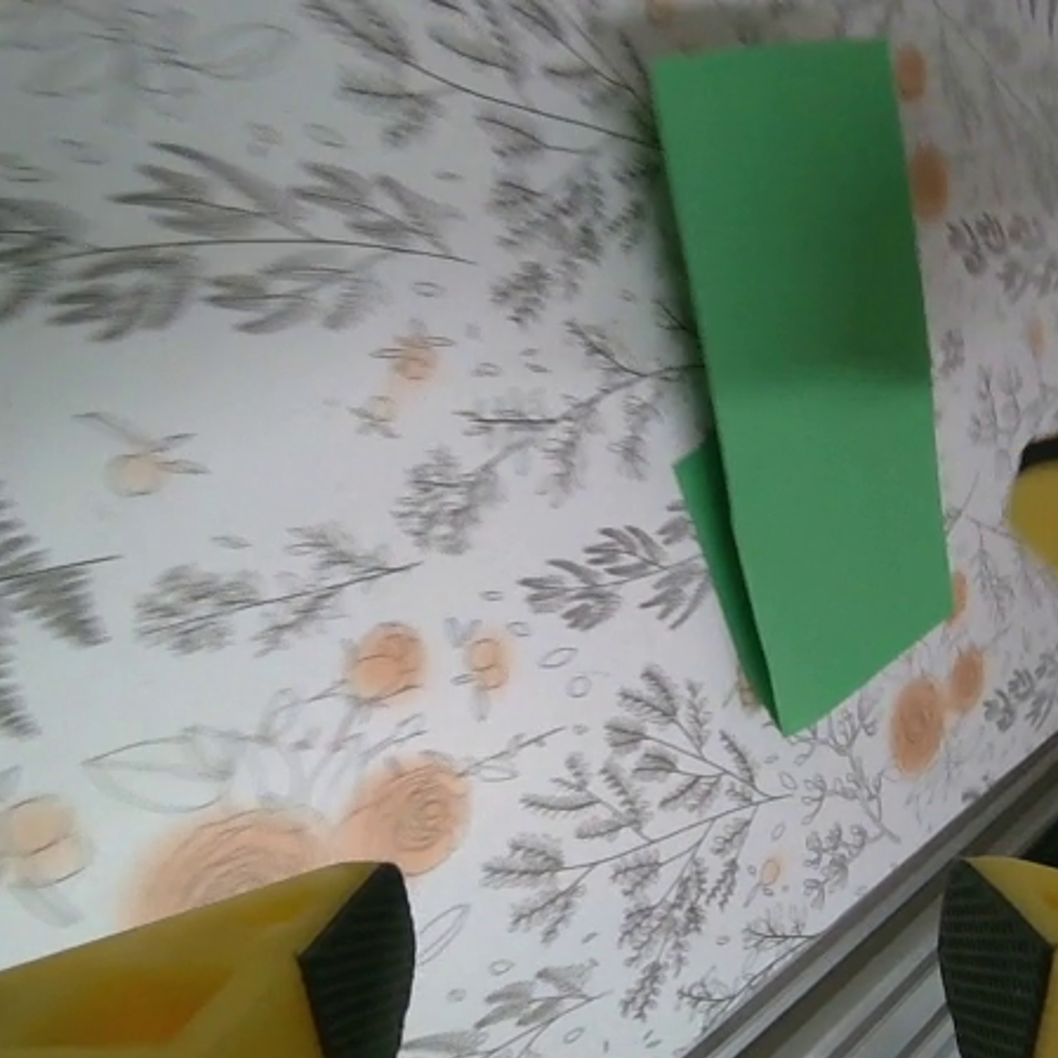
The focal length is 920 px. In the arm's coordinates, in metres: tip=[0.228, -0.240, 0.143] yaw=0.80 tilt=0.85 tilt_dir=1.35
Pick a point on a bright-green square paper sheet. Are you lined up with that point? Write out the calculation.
Bright-green square paper sheet: pixel (816, 507)
Going straight down, the gripper lands at: (231, 718)
Gap right in the picture ≈ 0.174 m
Gap up in the picture ≈ 0.042 m
Picture right, in the arm's axes = (cos(yaw), sin(yaw)) = (cos(0.80), sin(0.80)) = (0.697, 0.717)
Picture up, in the arm's axes = (-sin(yaw), cos(yaw)) = (-0.717, 0.697)
Move = gap right × picture right + gap up × picture up = 0.174 × (0.697, 0.717) + 0.042 × (-0.717, 0.697) = (0.091, 0.154) m
New position = tip + move = (0.228, -0.240) + (0.091, 0.154) = (0.319, -0.086) m
Distance to move = √(0.091² + 0.154²) = 0.179 m
Lined up (within 0.02 m)? 0.179 ≥ 0.02, so no
